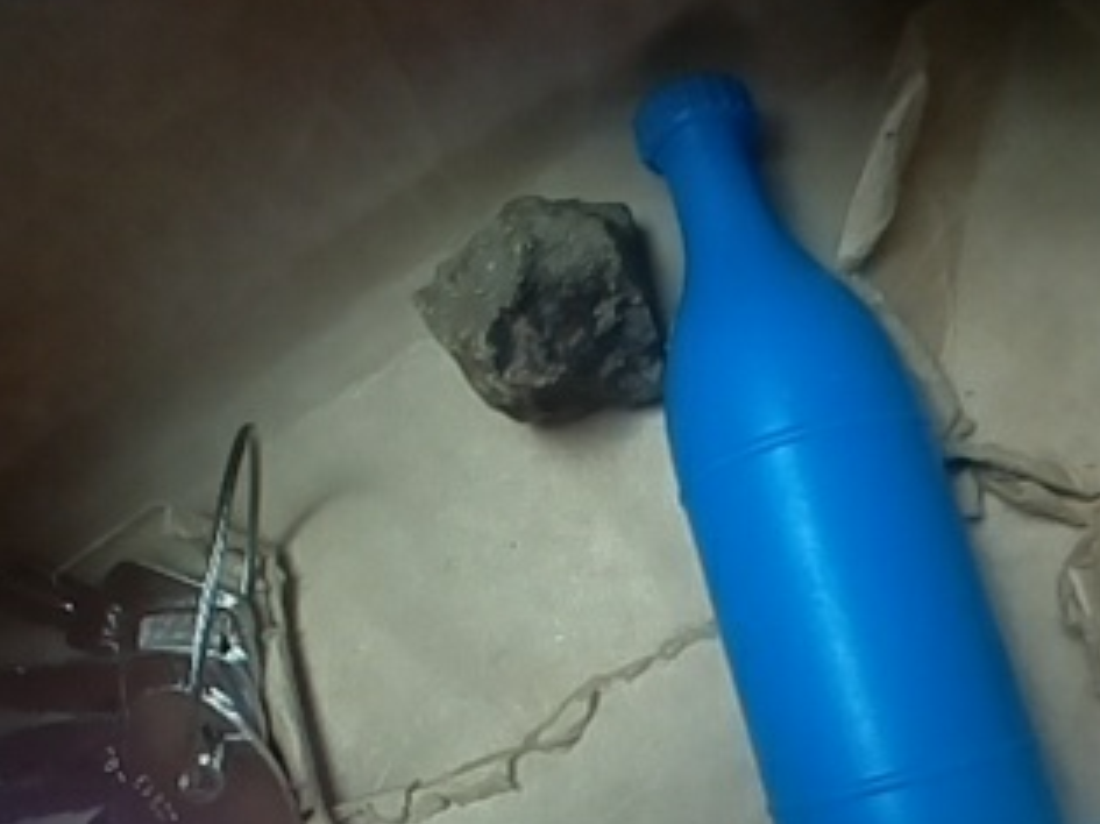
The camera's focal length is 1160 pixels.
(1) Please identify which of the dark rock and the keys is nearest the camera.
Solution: dark rock
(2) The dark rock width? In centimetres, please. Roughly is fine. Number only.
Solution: 3
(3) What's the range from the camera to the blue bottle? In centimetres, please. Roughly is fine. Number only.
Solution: 13
